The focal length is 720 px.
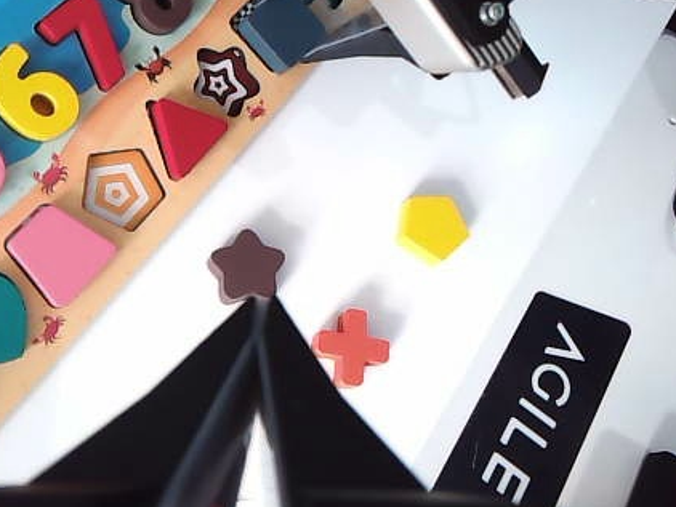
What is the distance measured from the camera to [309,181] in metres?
0.368

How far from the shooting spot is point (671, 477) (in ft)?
1.434

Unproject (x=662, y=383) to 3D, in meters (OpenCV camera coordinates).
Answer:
(0.200, 0.079, 0.468)

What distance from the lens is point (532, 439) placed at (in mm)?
420

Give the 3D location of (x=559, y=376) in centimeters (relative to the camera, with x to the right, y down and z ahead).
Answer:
(12.9, 7.1, 43.8)

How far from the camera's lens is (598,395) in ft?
1.464

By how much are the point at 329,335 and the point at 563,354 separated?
0.566 feet

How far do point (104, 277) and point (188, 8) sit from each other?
0.134 m

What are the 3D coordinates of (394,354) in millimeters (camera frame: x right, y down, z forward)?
(27, 49, 359)

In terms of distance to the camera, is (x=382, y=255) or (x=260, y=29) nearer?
(x=260, y=29)

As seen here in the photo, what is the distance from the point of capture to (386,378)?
0.353 meters

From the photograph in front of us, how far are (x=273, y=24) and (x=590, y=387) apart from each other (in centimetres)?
28.8

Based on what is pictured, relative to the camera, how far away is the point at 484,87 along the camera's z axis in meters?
0.427

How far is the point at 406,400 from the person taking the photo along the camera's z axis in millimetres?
353

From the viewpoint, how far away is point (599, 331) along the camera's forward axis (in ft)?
1.503

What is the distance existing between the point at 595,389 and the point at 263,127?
252 millimetres

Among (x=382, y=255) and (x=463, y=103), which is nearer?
(x=382, y=255)

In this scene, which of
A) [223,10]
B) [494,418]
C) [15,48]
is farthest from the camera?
[494,418]

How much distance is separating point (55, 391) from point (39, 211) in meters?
0.074

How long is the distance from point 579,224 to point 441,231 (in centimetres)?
14.0

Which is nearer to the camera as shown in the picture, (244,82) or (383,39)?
(383,39)

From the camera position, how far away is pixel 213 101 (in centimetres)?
34.7

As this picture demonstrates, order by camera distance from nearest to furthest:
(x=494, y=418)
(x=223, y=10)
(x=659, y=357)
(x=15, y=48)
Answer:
(x=15, y=48), (x=223, y=10), (x=494, y=418), (x=659, y=357)
